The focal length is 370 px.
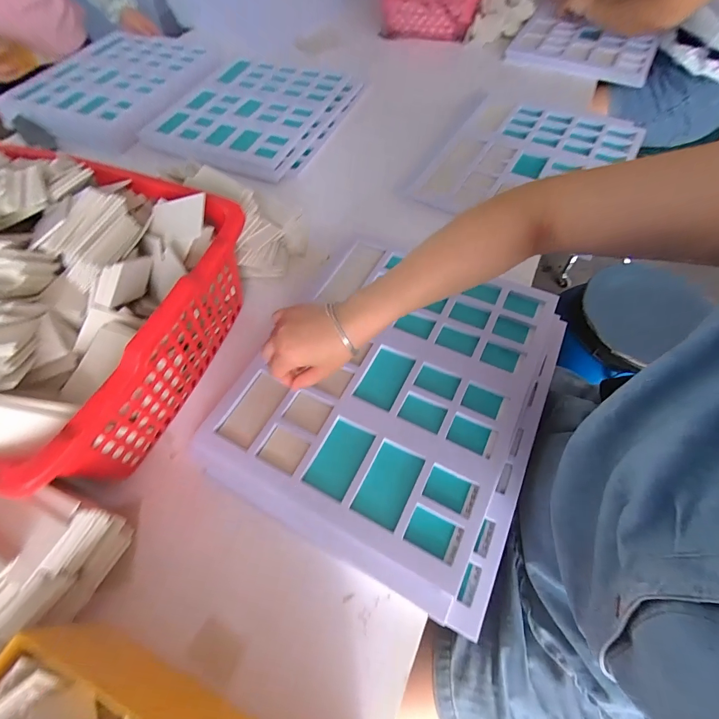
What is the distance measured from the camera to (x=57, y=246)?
0.42 m

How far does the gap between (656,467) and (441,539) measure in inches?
9.05

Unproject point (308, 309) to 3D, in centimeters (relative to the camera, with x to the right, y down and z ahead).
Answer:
(-5.5, -5.4, 39.9)

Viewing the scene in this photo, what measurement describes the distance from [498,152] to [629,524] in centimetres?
74.7

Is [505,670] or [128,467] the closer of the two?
[505,670]

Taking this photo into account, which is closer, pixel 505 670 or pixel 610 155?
pixel 505 670

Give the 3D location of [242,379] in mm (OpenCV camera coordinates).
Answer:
(-162, 27, 513)

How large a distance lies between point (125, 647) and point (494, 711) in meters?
0.37

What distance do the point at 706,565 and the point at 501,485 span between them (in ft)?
0.77

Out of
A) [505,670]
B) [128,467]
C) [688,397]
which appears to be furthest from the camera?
[128,467]

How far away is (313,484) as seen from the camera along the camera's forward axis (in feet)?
1.41

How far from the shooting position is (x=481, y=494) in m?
0.42

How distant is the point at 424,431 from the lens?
0.45 m

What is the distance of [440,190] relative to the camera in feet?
2.30

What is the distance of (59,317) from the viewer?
0.41 meters

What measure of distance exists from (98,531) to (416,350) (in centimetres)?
41.6

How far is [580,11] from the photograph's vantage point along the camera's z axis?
3.254 ft

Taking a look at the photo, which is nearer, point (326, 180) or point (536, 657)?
point (536, 657)

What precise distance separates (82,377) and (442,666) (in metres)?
0.49

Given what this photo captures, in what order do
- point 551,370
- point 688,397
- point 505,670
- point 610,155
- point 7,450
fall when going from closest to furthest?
point 688,397 → point 7,450 → point 505,670 → point 551,370 → point 610,155

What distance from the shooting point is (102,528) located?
1.240 feet

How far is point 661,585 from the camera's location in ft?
0.74

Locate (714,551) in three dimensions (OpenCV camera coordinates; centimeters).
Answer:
(20.6, 11.1, 21.5)
